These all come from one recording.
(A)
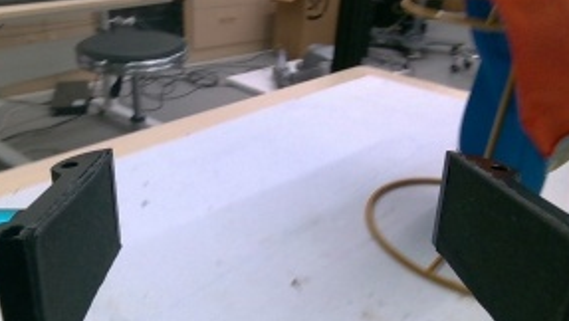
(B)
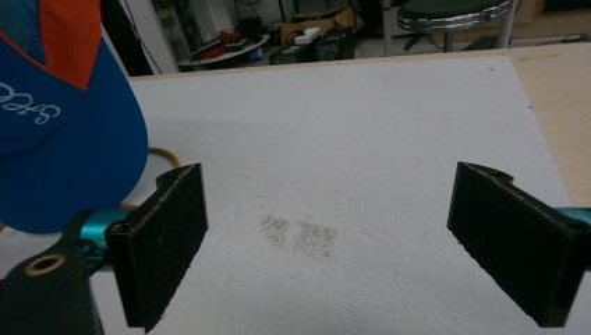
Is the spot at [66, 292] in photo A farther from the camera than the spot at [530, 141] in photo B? no
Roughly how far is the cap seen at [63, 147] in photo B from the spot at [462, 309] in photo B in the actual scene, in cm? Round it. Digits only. 25
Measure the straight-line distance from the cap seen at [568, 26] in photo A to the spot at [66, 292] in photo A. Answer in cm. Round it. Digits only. 25
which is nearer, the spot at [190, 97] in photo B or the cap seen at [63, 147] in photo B cap seen at [63, 147] in photo B
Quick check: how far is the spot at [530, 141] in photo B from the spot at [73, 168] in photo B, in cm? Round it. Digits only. 32
